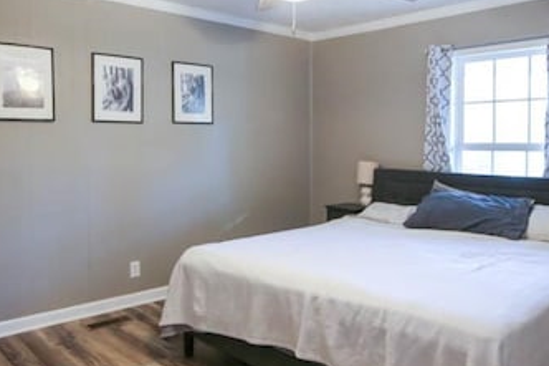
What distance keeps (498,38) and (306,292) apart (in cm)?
286

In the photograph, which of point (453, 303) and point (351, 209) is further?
point (351, 209)

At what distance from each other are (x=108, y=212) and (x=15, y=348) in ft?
3.70

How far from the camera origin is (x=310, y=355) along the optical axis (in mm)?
2354

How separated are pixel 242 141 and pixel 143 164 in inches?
42.7

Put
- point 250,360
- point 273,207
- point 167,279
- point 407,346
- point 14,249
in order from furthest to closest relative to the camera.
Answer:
point 273,207 → point 167,279 → point 14,249 → point 250,360 → point 407,346

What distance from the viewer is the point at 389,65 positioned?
4738 mm

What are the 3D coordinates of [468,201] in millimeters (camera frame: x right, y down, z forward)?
(1395, 125, 3688)

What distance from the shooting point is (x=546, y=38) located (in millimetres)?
3789

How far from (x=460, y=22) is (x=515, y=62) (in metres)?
0.56

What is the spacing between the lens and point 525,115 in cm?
402

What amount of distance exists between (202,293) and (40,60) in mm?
2019

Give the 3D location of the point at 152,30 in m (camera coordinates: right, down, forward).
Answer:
(-1.00, -1.26, 4.06)

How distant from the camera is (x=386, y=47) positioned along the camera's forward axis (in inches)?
187

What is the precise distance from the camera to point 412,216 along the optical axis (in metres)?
3.88

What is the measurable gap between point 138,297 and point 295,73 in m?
2.72

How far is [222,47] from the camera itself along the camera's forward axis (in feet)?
15.0

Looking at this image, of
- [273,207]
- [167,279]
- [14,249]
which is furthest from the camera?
[273,207]

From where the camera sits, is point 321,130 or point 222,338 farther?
point 321,130

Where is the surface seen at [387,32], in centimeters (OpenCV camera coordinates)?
(106, -142, 472)

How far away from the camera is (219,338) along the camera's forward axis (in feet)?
9.57

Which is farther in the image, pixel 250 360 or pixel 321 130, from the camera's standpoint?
pixel 321 130

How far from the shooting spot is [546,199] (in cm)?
370
